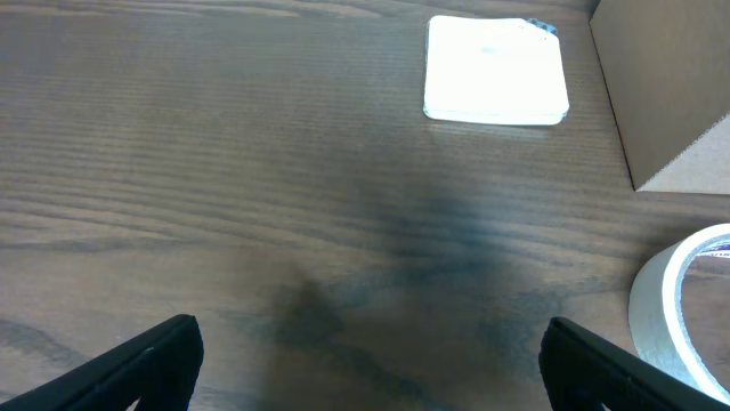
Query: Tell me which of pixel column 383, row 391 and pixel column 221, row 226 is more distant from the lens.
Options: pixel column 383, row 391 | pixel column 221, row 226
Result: pixel column 221, row 226
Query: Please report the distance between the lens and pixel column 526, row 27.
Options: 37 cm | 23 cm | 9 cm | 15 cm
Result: 23 cm
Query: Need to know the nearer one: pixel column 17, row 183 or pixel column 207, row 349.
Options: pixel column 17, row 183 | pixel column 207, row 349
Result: pixel column 207, row 349
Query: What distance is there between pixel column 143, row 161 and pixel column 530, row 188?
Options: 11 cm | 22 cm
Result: 22 cm
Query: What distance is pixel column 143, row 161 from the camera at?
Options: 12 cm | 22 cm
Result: 22 cm
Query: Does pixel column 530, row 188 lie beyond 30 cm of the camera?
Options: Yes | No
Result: No
